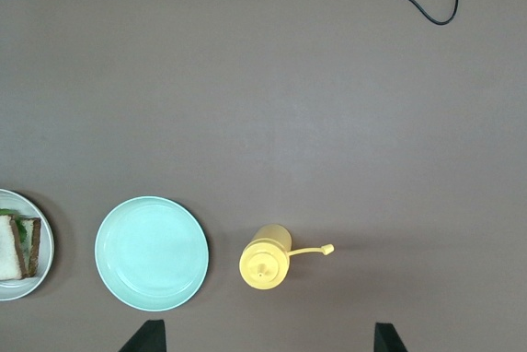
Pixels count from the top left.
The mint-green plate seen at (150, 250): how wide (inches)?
about 7.7 in
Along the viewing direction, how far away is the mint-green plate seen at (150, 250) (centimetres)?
about 62.0 cm
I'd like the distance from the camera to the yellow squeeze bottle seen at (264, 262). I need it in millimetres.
about 438 mm
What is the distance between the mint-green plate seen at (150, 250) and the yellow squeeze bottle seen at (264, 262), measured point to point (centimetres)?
about 28.2 cm
